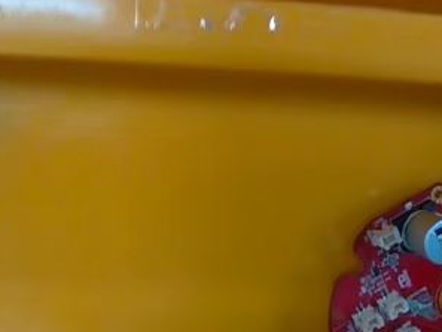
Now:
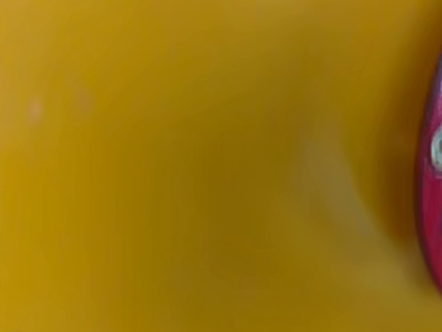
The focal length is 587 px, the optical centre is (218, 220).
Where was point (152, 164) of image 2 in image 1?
out of view
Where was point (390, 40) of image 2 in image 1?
[317, 322]
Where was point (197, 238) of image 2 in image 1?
out of view
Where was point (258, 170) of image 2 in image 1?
out of view
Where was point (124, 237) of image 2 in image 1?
out of view
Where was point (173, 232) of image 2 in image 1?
out of view
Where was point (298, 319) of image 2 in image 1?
out of view
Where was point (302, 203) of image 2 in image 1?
out of view
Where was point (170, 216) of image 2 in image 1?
out of view
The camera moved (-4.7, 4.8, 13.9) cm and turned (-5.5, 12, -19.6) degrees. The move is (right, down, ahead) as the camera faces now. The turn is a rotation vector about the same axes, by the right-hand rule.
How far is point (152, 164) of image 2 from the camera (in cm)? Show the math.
In image 1: out of view, so can't triangulate
Estimated depth ≈ 9.4 cm
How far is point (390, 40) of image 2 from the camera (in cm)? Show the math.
In image 1: (317, 322)
Lens distortion: small
Without the rotation = (317, 322) rotated by (5.5, -12, 19.6) degrees = (165, 271)
Parallax in y = 271 - 40 = 231 px
Pixels from centre = 271 - 220 = 51 px
Depth = (focal length * move down - pixels from centre * move ahead) / parallax = (587 * 4.8 - 51 * 13.9) / 231 = (2817.6 - 708.9) / 231 = 2108.7 / 231 = 9.1 cm
